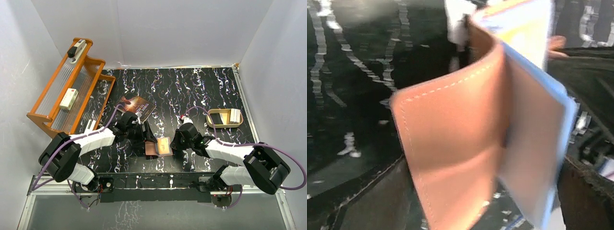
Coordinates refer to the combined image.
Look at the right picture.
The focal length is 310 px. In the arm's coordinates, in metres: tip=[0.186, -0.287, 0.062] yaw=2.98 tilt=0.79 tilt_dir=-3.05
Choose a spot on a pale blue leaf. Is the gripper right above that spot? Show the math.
Pale blue leaf: pixel (545, 154)
Where the gripper would land: (480, 152)
Gap right in the image ≈ 0.012 m
Gap up in the image ≈ 0.011 m
Image right, in the arm's axes = (cos(yaw), sin(yaw)) = (cos(2.98), sin(2.98)) = (-0.987, 0.161)
Image up, in the arm's axes = (-sin(yaw), cos(yaw)) = (-0.161, -0.987)
Move = gap right × image right + gap up × image up = 0.012 × (-0.987, 0.161) + 0.011 × (-0.161, -0.987) = (-0.014, -0.009) m
Goal = tip + move = (0.186, -0.287) + (-0.014, -0.009) = (0.172, -0.296) m
Distance to move = √((-0.014)² + (-0.009)²) = 0.017 m
Lined up (within 0.02 m)? 0.017 < 0.02, so yes
